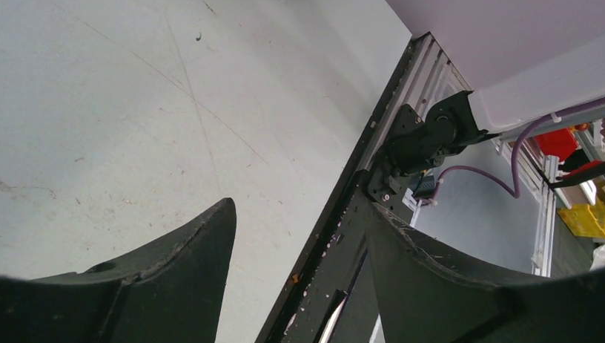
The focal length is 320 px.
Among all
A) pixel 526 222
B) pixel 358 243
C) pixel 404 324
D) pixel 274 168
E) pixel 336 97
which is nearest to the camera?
pixel 404 324

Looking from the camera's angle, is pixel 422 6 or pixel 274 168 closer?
pixel 274 168

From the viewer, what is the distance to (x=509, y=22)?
0.584m

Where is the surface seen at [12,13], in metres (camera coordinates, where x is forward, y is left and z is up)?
(0.276, 0.254, 0.138)

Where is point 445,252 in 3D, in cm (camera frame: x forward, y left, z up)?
(8.7, -3.9, -2.2)

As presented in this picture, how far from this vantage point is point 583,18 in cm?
53.2

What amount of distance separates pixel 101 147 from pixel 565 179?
1.041 meters

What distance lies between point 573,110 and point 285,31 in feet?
1.167

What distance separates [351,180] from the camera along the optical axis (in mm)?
464

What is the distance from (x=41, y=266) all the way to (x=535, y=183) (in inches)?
38.27

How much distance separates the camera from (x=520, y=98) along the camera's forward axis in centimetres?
35.2

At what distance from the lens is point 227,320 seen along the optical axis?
32.5 cm

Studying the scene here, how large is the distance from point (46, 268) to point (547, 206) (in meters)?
1.005

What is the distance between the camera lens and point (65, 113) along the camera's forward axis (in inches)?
11.13

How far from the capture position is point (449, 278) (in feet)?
0.214

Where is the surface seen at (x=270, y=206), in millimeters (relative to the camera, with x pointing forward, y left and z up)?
(378, 38, -42)

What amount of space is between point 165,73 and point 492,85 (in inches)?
14.77

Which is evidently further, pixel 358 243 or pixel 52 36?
pixel 358 243

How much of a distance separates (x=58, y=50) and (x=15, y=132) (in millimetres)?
85

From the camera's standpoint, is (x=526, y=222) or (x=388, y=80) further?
(x=526, y=222)

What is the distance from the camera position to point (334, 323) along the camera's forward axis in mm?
392

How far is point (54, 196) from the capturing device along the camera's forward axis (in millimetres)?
266

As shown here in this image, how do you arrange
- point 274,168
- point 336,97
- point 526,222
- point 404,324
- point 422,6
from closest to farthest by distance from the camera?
point 404,324 → point 274,168 → point 336,97 → point 422,6 → point 526,222
